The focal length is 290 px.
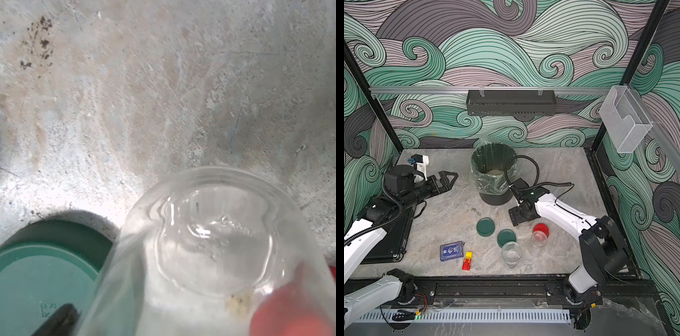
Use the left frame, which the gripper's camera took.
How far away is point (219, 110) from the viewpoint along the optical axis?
153 millimetres

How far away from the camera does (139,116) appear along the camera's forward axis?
0.160 meters

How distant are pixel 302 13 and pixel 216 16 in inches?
1.72

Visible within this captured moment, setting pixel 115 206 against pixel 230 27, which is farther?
pixel 115 206

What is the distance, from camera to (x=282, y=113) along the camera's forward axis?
14.9cm

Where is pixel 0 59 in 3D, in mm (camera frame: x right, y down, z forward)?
(-84, -53, 162)

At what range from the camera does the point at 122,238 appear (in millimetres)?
172

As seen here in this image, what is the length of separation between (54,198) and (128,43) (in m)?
0.090

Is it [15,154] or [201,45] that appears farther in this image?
[15,154]

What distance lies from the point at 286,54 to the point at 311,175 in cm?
6.3

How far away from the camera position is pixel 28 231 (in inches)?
6.80

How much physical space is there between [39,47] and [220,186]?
11.5 centimetres

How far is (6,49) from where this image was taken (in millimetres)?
160

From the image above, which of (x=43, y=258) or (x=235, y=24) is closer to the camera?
(x=235, y=24)

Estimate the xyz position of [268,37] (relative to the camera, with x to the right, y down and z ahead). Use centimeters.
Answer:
(5.2, -6.3, 14.1)

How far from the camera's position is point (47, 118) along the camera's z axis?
0.166 meters

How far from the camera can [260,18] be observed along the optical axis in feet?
0.457

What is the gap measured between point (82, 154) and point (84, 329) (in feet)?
0.313

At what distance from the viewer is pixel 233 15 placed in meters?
0.141

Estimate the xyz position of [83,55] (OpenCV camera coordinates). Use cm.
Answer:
(-4.2, -5.4, 15.6)
